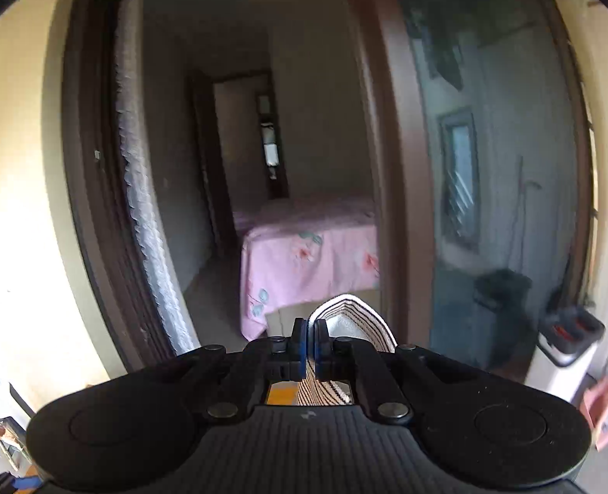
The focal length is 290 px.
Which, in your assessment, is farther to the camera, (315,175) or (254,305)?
(315,175)

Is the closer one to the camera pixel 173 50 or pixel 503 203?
pixel 503 203

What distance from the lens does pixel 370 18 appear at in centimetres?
51.3

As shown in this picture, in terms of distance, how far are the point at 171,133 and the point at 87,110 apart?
1.93 m

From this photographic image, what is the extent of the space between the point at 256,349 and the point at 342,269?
3.993ft

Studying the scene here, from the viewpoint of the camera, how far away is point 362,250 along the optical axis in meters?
1.28

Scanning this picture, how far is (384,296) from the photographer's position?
0.77 metres

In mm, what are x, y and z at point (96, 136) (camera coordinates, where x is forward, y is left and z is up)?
(595, 568, 309)

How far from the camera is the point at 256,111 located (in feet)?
12.87

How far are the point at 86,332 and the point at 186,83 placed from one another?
294.8cm

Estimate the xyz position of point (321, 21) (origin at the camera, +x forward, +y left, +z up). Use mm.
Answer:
(2676, -189, 2720)

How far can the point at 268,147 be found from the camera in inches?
177.57

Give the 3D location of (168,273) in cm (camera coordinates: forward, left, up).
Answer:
(89.4, 45.7, -8.4)

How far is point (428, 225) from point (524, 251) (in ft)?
2.65

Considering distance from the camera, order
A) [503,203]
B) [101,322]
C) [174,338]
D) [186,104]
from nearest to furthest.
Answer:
[101,322] < [174,338] < [503,203] < [186,104]

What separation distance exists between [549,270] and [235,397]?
1.36 metres

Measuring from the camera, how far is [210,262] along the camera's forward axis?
9.746ft

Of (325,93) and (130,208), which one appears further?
(325,93)

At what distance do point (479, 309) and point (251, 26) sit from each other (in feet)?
11.43

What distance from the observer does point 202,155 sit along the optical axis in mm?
2969

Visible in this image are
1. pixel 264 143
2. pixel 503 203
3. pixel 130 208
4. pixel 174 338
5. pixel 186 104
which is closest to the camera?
pixel 130 208

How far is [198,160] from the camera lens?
2926 mm

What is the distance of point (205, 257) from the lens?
113.29 inches
